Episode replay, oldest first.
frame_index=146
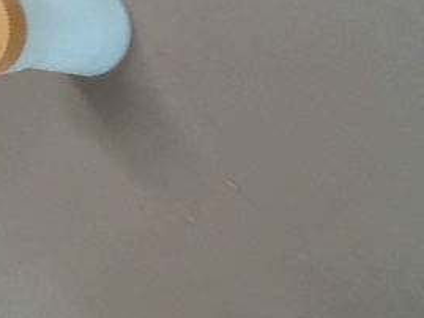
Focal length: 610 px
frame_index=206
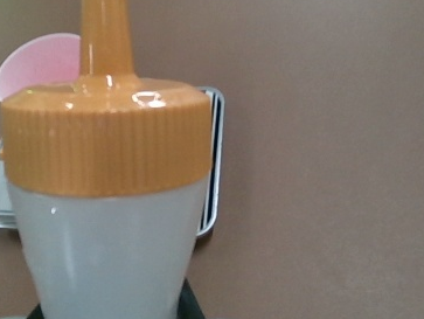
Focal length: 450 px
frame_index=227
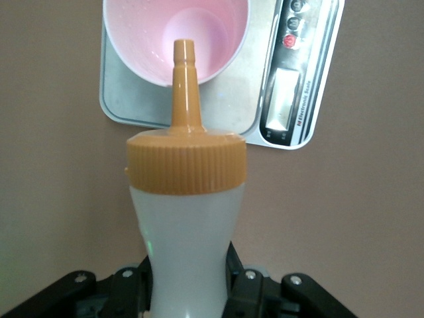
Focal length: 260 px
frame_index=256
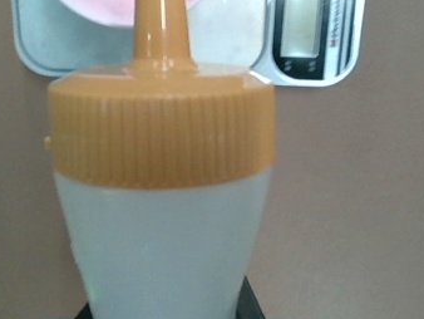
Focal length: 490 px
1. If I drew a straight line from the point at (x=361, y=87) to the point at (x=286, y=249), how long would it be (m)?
Approximately 0.127 metres.
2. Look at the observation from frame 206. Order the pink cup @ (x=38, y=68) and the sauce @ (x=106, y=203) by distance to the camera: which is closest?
The sauce is closer.
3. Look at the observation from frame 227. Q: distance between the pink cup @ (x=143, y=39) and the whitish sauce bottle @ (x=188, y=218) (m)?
Just about 0.140 metres.
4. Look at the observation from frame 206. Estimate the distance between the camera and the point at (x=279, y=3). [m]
The depth is 0.502 metres.
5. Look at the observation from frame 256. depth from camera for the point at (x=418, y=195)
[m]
It's about 0.340 metres away.
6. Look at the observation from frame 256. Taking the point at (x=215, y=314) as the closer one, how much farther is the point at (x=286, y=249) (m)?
by 0.250 metres
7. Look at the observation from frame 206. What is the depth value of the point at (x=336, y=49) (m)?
Roughly 0.455 metres from the viewpoint.
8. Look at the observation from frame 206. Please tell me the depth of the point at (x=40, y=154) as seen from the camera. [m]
The camera is 0.098 metres from the point at (x=40, y=154).
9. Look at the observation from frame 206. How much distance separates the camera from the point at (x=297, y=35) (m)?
0.472 metres from the camera.
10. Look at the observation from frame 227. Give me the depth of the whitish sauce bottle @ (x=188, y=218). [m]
Depth: 0.097 metres.
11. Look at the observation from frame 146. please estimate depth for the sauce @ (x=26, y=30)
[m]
0.326 metres, roughly.
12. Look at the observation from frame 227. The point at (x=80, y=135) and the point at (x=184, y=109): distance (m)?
Around 0.220 metres, point to point.
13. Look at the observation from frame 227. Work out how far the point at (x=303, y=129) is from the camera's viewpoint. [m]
Looks like 0.242 metres.
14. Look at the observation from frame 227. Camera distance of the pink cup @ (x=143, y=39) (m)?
I'd say 0.179 metres.
